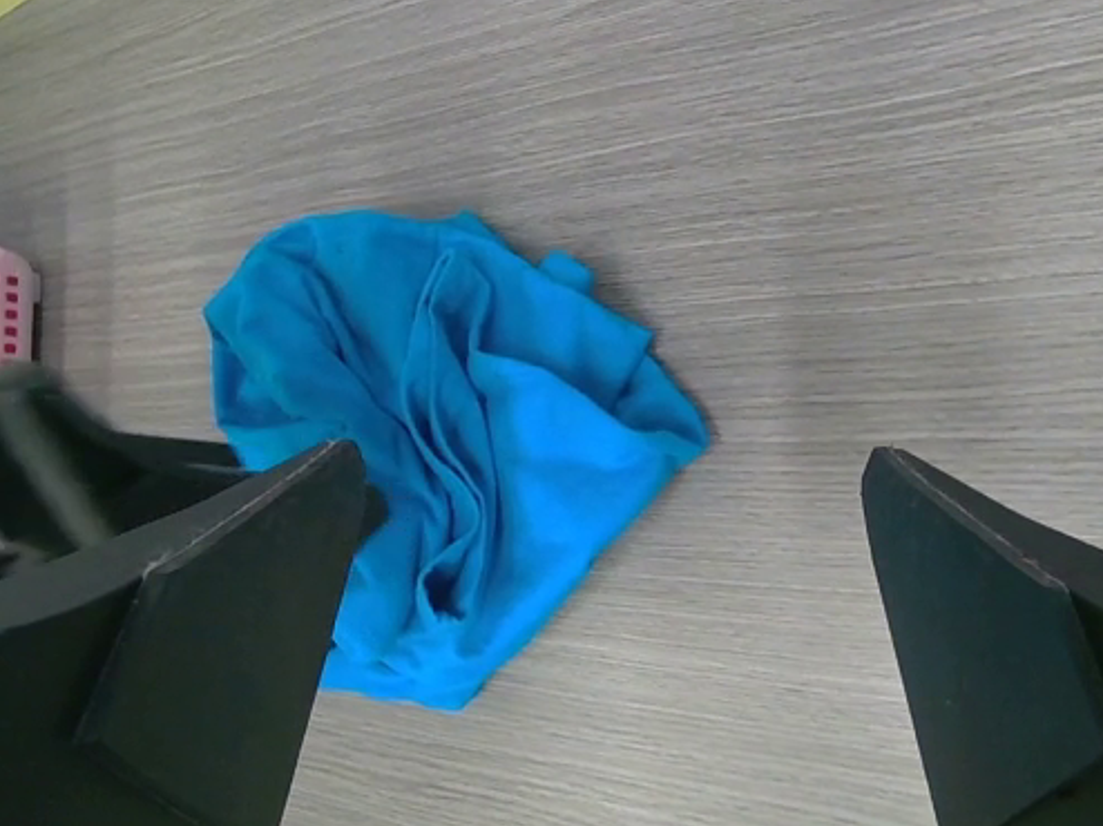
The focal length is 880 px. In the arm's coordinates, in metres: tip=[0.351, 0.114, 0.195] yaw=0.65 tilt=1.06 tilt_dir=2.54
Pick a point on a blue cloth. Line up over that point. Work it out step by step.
Blue cloth: pixel (514, 414)
Where the gripper would land: (864, 454)
Error right in the picture ≈ -0.118 m
Error up in the picture ≈ 0.015 m
Picture right, in the arm's axes = (cos(yaw), sin(yaw)) = (cos(0.65), sin(0.65)) = (0.796, 0.605)
Picture up, in the arm's axes = (-sin(yaw), cos(yaw)) = (-0.605, 0.796)
Move = error right × picture right + error up × picture up = -0.118 × (0.796, 0.605) + 0.015 × (-0.605, 0.796) = (-0.103, -0.059) m
Goal = tip + move = (0.351, 0.114) + (-0.103, -0.059) = (0.248, 0.055) m
Length of the move = √((-0.103)² + (-0.059)²) = 0.119 m
Lined up before the move (within 0.02 m)? 0.119 ≥ 0.02, so no
